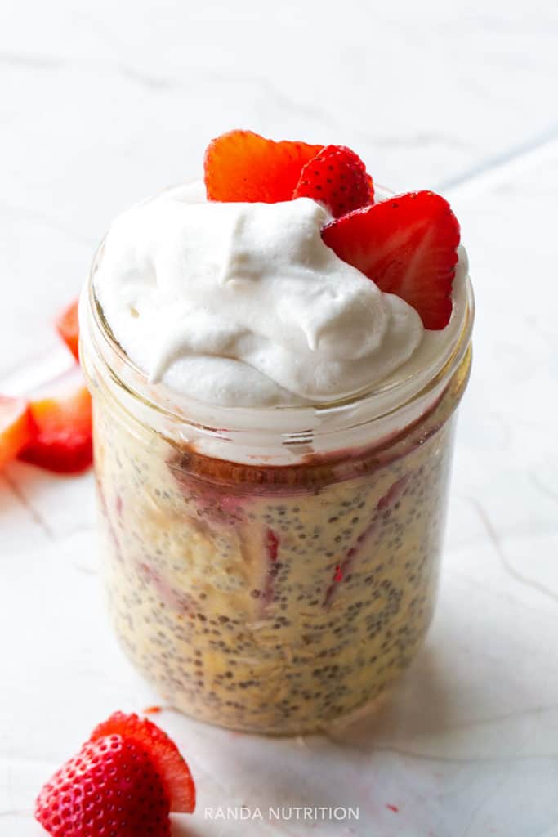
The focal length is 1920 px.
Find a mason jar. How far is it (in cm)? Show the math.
Location: (271, 536)
Endpoints: (94, 436), (428, 620)
Size in the image = √((428 - 94)² + (620 - 436)²) = 381 px
Real size ≈ 9.0 cm
Depth = focal length × real size / size in the image = 1920 × 9.0 / 381 = 45.4 cm
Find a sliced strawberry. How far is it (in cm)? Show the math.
Location: (403, 250)
Endpoints: (353, 212), (450, 287)
Size in the image = √((450 - 353)² + (287 - 212)²) = 123 px
Real size ≈ 2.8 cm
Depth = focal length × real size / size in the image = 1920 × 2.8 / 123 = 43.7 cm
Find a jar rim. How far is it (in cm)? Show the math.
Location: (200, 408)
Endpoints: (103, 357), (448, 378)
Size in the image = √((448 - 103)² + (378 - 357)²) = 346 px
Real size ≈ 7.7 cm
Depth = focal length × real size / size in the image = 1920 × 7.7 / 346 = 42.7 cm
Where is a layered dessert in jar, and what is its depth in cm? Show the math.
Location: (277, 427)
Endpoints: (265, 729), (289, 143)
Size in the image = √((289 - 265)² + (729 - 143)²) = 586 px
Real size ≈ 13.4 cm
Depth = focal length × real size / size in the image = 1920 × 13.4 / 586 = 43.9 cm
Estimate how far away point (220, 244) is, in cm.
42.7
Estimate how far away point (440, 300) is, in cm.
43.6
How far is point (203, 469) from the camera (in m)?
0.433
